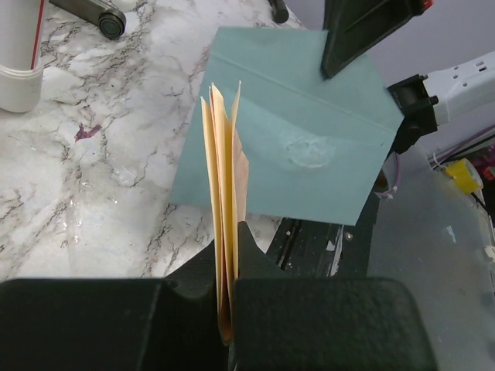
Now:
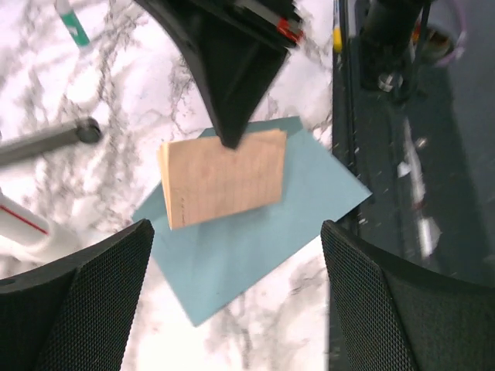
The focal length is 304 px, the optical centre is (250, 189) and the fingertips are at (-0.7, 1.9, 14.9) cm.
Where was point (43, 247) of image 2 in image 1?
[19, 77]
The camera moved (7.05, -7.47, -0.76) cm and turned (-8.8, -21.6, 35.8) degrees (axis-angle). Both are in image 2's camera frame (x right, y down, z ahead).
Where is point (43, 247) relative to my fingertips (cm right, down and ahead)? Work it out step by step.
In image 1: (19, 77)
Lens distortion: small
Without the rotation = (19, 77) rotated by (8.8, 21.6, -35.8) degrees = (127, 155)
Parallax in y = 155 − 247 = -92 px
Pixels from centre = 155 − 189 = -34 px
Depth = (focal length × move down − pixels from centre × move ahead) / parallax = (304 × (-7.47) − (-34) × (-0.76)) / (-92) = (-2270.88 − 25.84) / (-92) = -2296.72 / (-92) = 25.0 cm
Right of the camera ≈ -17.2 cm
Down from the camera ≈ 4.9 cm
From the fingertips = (right, down, depth) − fingertips = (-17.2, 4.9, 25.0) − (-0.7, 1.9, 14.9) = (-16.5, 3.0, 10.1) cm
Would closing now pinch that exact spot? no
